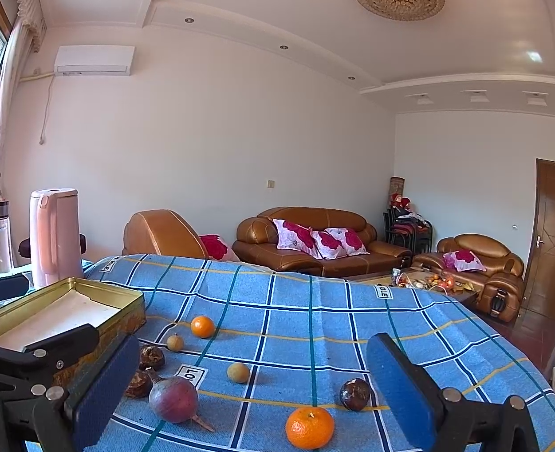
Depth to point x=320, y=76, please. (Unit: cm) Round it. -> 339 centimeters.
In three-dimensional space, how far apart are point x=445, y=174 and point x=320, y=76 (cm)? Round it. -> 238 centimeters.
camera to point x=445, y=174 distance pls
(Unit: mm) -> 3646 millimeters.
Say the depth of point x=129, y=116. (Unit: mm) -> 2196 millimeters.
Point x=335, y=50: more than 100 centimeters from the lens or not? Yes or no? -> Yes.
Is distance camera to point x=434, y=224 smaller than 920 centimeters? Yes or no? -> Yes.
